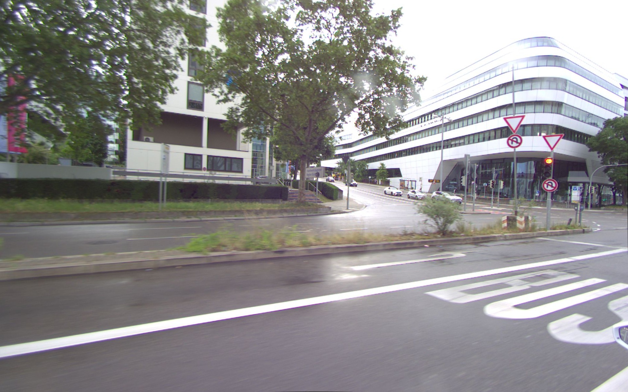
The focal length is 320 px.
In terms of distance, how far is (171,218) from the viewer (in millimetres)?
16843

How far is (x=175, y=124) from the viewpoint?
34870 mm

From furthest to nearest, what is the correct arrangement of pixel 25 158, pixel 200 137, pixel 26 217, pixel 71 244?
pixel 200 137, pixel 25 158, pixel 26 217, pixel 71 244

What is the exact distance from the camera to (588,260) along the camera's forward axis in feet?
26.6

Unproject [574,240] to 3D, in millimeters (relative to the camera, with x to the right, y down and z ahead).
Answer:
(9397, 1493, 11740)

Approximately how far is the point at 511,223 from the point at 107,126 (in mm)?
20399

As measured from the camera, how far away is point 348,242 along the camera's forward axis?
29.3 feet

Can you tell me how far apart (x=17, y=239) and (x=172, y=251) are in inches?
243

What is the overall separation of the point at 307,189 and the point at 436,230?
27.8 metres

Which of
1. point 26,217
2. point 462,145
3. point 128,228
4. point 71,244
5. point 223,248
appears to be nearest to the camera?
point 223,248

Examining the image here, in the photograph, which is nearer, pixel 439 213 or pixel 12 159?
pixel 439 213

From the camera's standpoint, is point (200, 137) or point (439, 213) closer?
point (439, 213)

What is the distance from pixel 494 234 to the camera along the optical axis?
39.3 feet

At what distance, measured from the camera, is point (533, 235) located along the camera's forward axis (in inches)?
517

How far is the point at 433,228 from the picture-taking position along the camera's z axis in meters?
11.3

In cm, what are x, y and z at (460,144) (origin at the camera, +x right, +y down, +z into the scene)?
(2953, -1063, 6623)

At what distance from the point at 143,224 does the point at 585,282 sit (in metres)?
15.3

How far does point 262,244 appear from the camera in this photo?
25.2 ft

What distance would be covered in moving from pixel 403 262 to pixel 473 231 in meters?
6.08

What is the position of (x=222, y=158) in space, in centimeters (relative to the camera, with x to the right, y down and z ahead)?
(-1050, -431, 3591)

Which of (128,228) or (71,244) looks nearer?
(71,244)

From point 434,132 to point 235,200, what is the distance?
206 ft

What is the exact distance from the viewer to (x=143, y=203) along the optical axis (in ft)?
61.2
